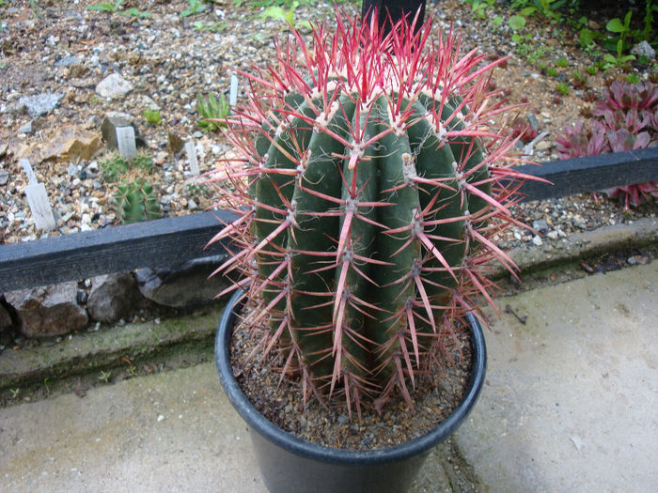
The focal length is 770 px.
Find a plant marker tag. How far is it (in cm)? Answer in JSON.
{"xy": [38, 200], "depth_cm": 118.8}
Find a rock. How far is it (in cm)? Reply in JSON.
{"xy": [182, 283], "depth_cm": 120.9}
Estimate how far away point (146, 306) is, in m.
1.24
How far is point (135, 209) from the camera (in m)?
1.20
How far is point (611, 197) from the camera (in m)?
1.46
